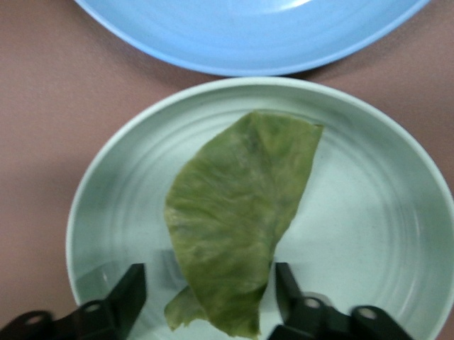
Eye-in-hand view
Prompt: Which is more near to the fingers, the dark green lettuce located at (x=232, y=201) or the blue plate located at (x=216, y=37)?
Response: The dark green lettuce is nearer.

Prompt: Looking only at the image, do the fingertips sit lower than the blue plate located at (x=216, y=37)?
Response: Yes.

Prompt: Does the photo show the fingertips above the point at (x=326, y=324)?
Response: Yes.

